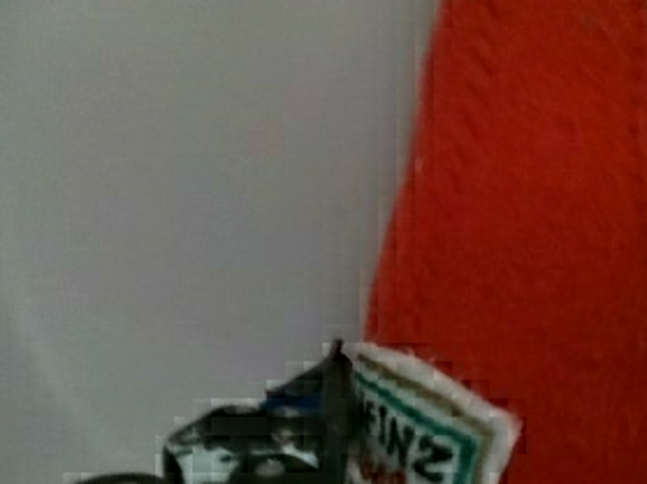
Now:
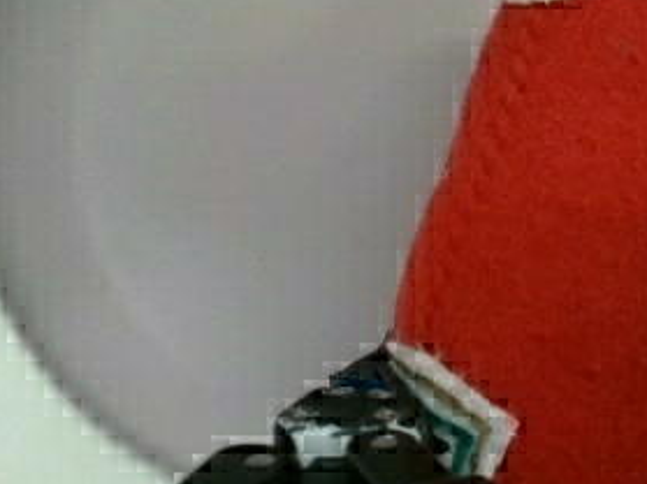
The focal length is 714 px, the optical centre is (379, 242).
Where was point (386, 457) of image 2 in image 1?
on the gripper
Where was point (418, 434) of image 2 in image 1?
on the gripper
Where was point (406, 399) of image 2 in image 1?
on the gripper
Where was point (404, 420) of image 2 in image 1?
on the gripper
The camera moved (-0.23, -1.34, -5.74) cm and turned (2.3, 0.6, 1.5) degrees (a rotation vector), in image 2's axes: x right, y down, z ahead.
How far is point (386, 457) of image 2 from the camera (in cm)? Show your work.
In image 1: it moves with the camera, so can't triangulate
Depth ≈ 10.5 cm
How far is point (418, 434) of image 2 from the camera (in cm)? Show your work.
In image 1: it moves with the camera, so can't triangulate
Depth ≈ 11.6 cm
